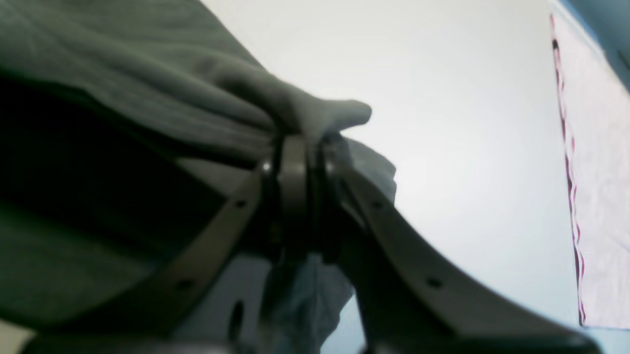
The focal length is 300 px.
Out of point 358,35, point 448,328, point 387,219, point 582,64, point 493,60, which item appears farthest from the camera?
point 582,64

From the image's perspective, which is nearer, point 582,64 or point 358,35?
point 358,35

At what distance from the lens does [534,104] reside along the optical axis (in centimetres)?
46.6

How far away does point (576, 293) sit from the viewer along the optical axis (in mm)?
402

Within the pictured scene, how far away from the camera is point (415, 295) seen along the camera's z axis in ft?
0.179

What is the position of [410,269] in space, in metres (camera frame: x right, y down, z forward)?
(0.019, 0.019, 0.061)

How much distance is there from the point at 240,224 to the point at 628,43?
1.048m

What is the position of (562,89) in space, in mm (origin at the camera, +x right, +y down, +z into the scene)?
(424, -151, 526)

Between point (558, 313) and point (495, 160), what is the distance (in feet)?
0.657

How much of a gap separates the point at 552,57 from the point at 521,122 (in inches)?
8.64

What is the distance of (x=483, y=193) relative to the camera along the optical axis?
13.85 inches

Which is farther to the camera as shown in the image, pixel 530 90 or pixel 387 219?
pixel 530 90

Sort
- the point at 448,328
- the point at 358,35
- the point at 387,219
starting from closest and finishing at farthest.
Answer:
the point at 448,328
the point at 387,219
the point at 358,35

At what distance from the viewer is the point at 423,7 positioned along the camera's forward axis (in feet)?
1.240

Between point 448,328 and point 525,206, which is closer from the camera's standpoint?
point 448,328

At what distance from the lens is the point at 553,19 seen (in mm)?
586

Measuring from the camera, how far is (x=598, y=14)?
27.06 inches

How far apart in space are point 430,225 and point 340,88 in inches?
6.25

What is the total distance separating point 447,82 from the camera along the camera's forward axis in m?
0.367

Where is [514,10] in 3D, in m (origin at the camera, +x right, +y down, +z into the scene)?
(0.334, -0.280, 0.512)

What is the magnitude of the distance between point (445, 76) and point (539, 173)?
7.97 inches

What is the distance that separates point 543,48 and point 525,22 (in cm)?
5.7

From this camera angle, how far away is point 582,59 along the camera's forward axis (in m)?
0.612
